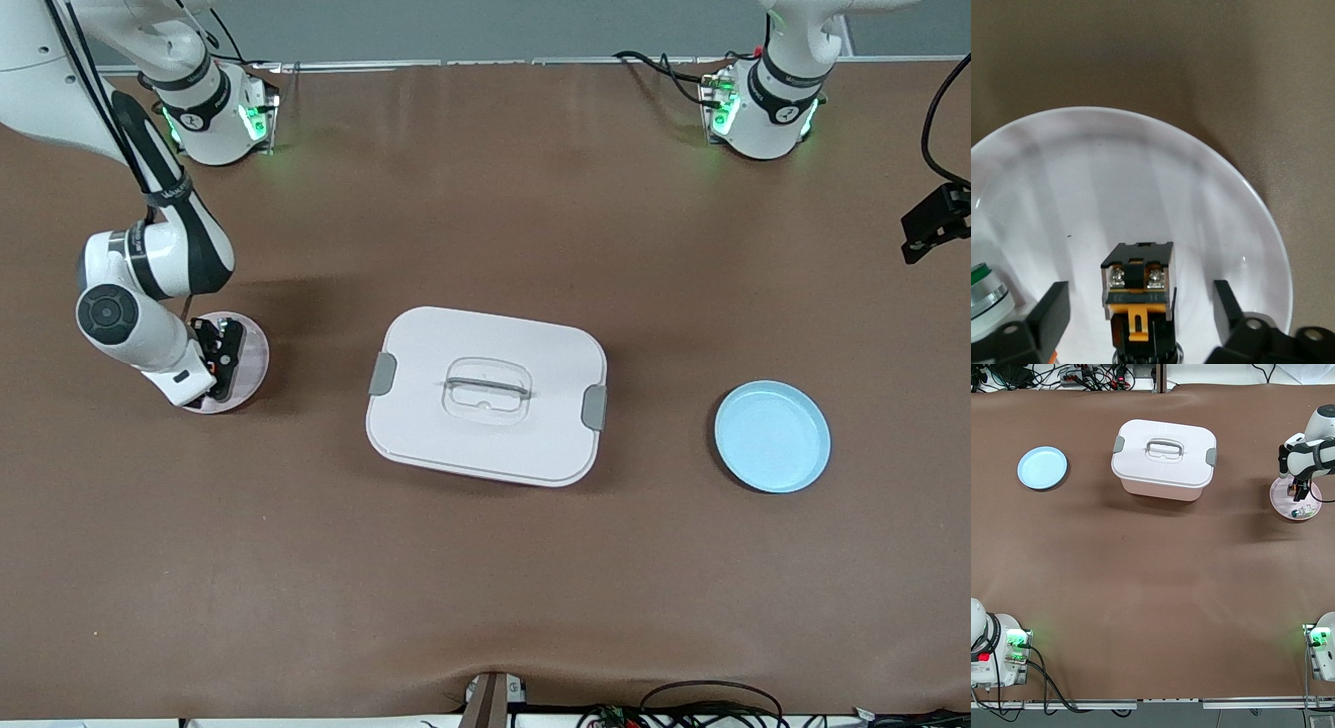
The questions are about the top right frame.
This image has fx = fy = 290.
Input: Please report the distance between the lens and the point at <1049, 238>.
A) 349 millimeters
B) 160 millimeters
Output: B) 160 millimeters
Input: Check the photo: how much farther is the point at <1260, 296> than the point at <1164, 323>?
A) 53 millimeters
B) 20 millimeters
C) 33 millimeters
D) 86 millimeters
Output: B) 20 millimeters
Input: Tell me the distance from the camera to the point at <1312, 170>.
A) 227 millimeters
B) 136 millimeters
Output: B) 136 millimeters
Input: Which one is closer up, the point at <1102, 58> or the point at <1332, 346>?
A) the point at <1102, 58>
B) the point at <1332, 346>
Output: B) the point at <1332, 346>
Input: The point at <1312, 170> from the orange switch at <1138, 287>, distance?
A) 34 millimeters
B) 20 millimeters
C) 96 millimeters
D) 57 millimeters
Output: C) 96 millimeters
